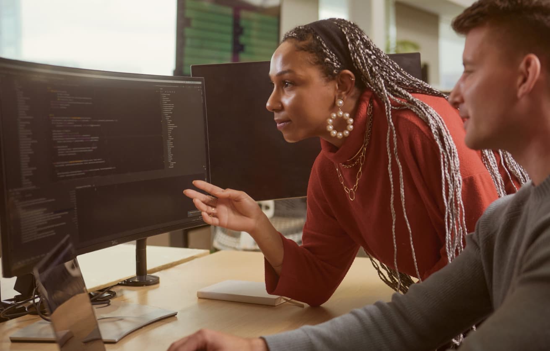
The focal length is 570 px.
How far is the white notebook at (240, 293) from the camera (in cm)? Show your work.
Opposite edges: (197, 291), (284, 301)
Real size ≈ 19.6 cm
Apparent size = √((284 - 197)² + (301 - 291)²) = 88 px
Depth = focal length × real size / apparent size = 570 × 19.6 / 88 = 127.0 cm
